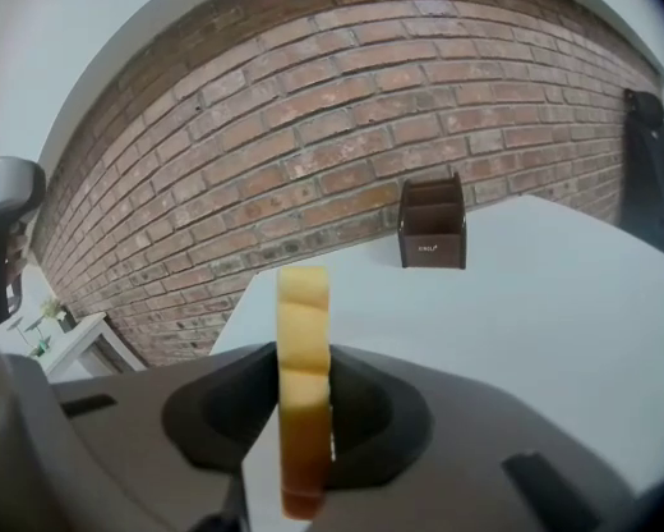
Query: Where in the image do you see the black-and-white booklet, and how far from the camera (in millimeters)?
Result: No black-and-white booklet in this image.
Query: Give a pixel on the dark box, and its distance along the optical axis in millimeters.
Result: (430, 223), 286mm
